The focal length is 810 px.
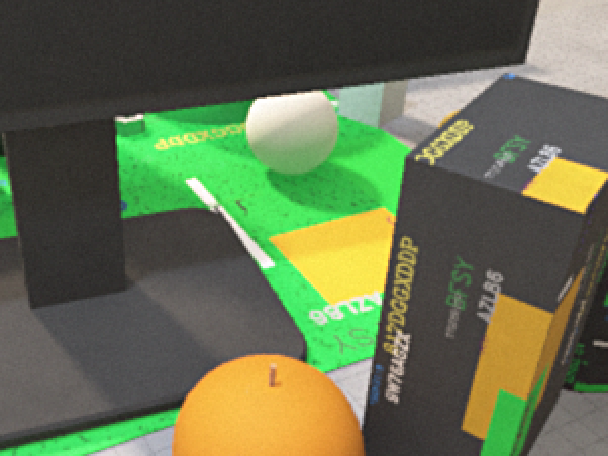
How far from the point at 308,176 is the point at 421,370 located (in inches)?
11.46

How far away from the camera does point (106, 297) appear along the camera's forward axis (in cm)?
45.0

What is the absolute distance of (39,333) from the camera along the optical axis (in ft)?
1.376

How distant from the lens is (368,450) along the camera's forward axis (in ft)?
1.216

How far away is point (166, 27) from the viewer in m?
0.374

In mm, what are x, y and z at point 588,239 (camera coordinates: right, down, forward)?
(99, 4, 297)

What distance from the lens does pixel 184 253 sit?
492mm

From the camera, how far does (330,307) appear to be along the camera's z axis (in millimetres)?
475

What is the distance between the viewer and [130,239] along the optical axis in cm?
50.1

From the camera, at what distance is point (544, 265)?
0.282m

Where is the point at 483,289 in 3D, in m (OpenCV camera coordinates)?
(0.064, 0.022, 0.299)

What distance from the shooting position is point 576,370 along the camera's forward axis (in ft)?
1.382

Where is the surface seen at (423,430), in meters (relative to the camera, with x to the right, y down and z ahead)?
(0.050, 0.086, 0.347)
